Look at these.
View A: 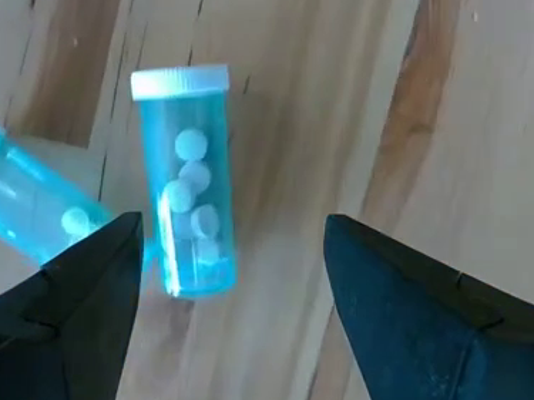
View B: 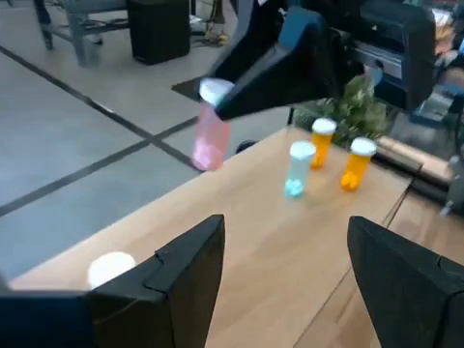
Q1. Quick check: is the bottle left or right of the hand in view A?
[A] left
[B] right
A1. A

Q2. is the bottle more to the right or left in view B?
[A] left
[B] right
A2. B

